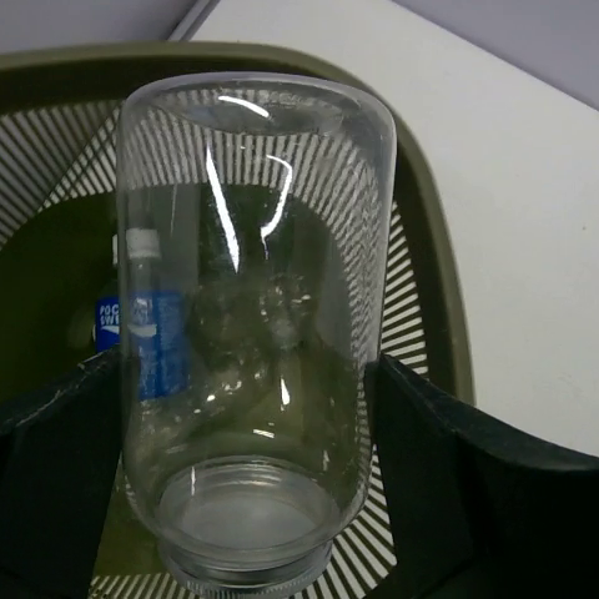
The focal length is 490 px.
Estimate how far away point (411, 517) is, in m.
0.104
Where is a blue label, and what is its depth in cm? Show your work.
Position in the image: (156, 311)
Edge pixels: (153, 290), (163, 396)
Size in the image = sqrt((163 - 153)^2 + (396 - 290)^2) = 106 px
True size ≈ 3.4 cm
Depth = focal length * true size / size in the image = 490 * 3.4 / 106 = 15.7 cm
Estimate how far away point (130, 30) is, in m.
0.534
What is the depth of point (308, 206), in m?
0.163
